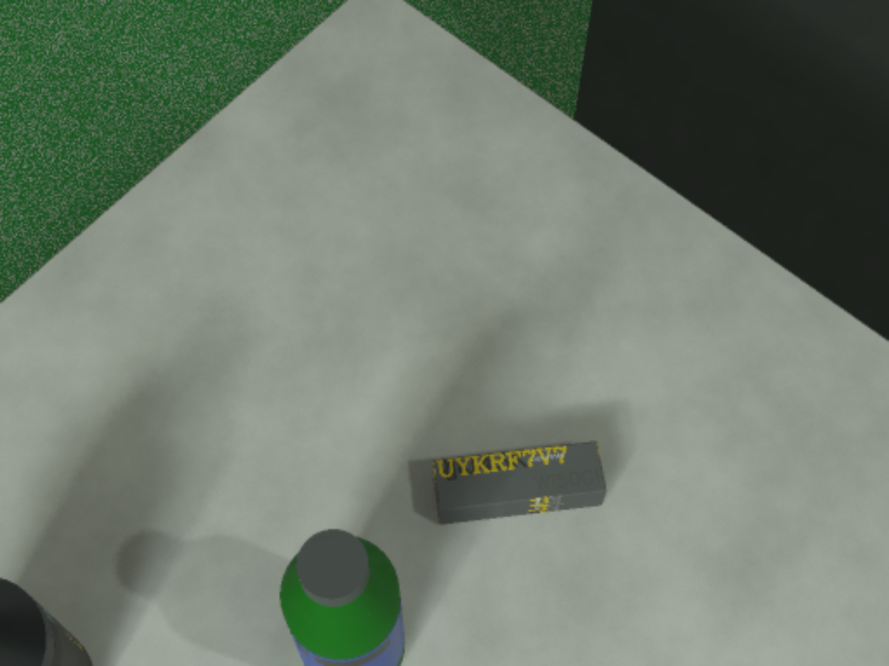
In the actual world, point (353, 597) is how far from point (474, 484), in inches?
about 6 inches
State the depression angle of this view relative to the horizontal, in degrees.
about 64°
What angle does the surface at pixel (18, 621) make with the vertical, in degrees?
about 37°
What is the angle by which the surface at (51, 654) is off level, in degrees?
about 88°
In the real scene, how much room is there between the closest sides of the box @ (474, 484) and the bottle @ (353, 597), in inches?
about 2 inches
